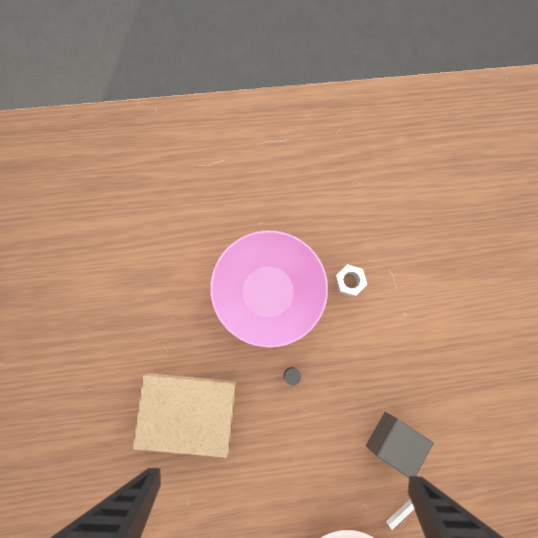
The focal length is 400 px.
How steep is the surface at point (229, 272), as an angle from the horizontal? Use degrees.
48
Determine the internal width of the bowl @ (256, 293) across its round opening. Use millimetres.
99
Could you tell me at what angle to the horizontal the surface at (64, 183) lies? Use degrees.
0
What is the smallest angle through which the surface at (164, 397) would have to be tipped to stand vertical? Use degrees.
90
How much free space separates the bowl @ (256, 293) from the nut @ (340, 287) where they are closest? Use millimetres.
22
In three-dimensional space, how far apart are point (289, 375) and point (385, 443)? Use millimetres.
96
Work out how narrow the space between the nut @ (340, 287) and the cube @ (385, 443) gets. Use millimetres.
108
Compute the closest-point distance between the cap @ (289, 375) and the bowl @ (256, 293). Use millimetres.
28
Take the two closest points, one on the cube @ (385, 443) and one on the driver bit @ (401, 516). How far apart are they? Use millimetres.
25
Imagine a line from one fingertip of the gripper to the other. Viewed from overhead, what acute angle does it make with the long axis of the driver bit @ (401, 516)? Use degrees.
40
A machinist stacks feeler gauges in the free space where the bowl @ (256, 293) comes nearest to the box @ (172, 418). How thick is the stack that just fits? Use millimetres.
39
